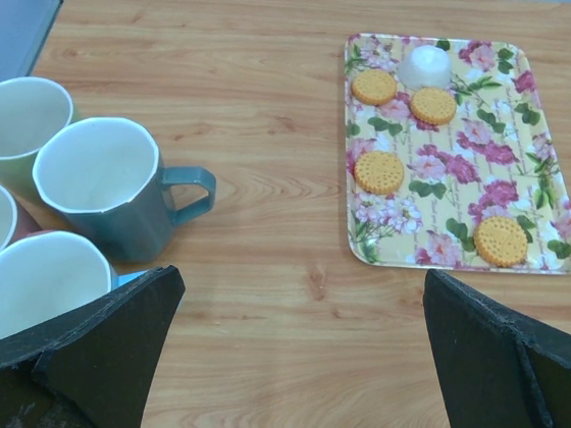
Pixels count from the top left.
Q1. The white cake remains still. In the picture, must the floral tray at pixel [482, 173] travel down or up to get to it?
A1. up

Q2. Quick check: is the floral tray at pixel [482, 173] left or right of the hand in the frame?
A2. right

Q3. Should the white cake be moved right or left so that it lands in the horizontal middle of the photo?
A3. left

